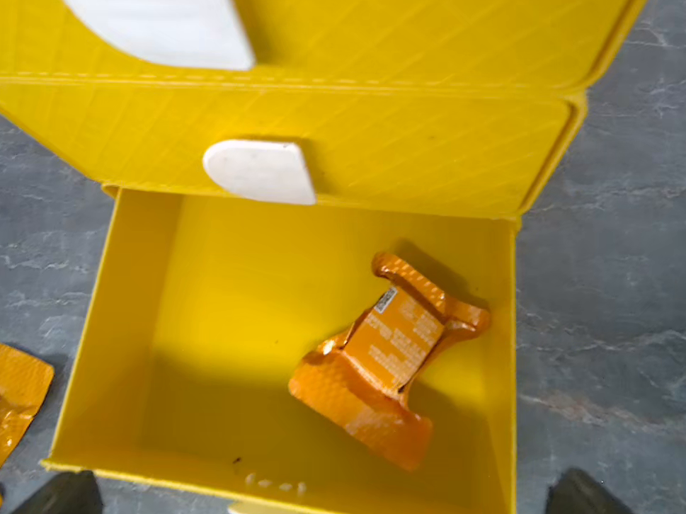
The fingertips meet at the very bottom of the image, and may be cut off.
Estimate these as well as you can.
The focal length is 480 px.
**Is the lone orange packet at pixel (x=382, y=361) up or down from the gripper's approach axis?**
Down.

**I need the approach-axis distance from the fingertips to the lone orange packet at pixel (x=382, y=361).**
0.112m.

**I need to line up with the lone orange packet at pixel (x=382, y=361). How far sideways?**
Right: 0.028m.

